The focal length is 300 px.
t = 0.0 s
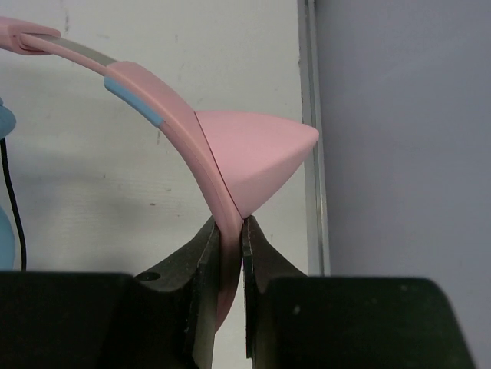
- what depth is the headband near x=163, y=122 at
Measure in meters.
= 0.109
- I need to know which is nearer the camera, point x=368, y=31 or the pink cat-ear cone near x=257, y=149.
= pink cat-ear cone near x=257, y=149
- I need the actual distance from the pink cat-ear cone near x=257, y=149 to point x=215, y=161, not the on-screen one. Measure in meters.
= 0.018
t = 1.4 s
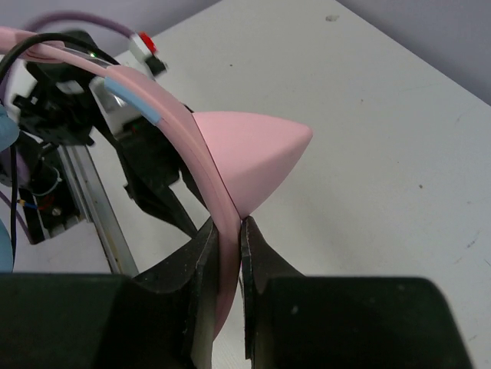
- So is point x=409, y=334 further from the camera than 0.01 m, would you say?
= Yes
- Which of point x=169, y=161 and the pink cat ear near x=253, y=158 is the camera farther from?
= point x=169, y=161
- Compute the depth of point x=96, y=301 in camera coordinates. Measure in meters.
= 0.033
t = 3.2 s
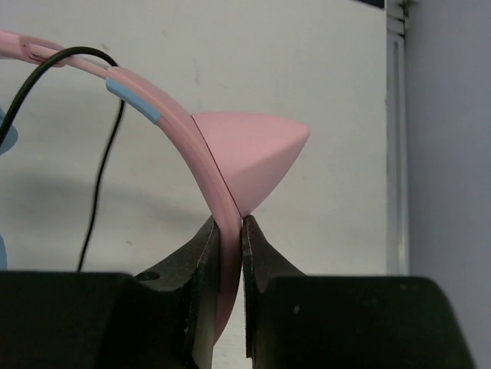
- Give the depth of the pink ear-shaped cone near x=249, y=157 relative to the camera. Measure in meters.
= 0.118
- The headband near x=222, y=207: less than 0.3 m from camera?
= Yes
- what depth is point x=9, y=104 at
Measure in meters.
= 0.310
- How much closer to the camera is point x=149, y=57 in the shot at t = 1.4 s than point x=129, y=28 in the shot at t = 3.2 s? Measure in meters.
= 0.108
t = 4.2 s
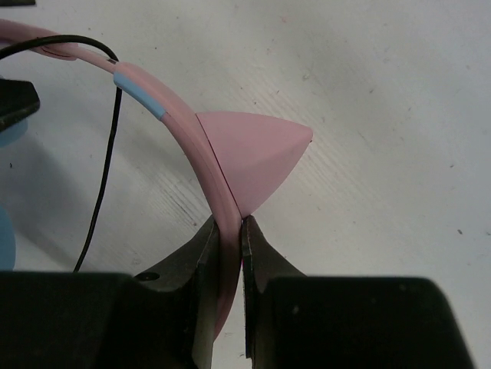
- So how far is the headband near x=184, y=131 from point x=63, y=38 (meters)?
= 0.057
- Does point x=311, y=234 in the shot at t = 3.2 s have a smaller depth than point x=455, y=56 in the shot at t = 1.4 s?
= Yes
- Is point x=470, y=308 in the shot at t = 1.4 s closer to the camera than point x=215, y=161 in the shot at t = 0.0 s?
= No
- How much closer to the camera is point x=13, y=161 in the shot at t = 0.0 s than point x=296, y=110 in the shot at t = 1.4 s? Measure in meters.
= 0.368
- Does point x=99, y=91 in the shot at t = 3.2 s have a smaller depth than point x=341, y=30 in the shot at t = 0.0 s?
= Yes
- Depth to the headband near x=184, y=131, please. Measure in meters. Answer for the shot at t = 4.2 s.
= 0.106
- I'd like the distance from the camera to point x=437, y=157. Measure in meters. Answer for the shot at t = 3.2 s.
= 0.411
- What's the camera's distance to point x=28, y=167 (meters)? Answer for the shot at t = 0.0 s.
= 0.252
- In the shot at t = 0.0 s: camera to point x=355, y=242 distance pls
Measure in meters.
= 0.393
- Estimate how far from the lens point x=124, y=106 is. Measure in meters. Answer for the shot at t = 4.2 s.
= 0.210
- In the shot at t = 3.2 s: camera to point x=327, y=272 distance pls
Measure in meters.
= 0.367
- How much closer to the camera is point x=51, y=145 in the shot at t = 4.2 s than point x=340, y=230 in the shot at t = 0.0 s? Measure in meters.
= 0.200
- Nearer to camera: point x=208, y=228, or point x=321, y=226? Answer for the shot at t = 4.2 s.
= point x=208, y=228
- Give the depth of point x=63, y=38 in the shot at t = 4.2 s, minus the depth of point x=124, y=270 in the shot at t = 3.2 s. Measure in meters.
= -0.202
